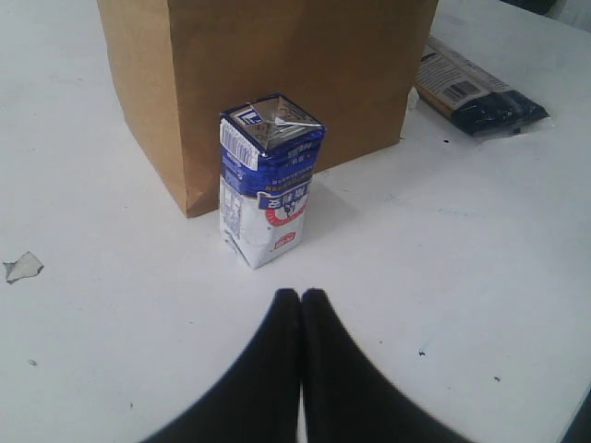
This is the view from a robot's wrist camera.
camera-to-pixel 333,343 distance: 8.8 cm
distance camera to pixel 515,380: 25.6 cm
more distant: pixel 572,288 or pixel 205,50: pixel 572,288
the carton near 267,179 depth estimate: 24.5 cm
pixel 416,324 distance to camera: 27.9 cm
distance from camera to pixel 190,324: 26.8 cm
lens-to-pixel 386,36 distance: 29.7 cm
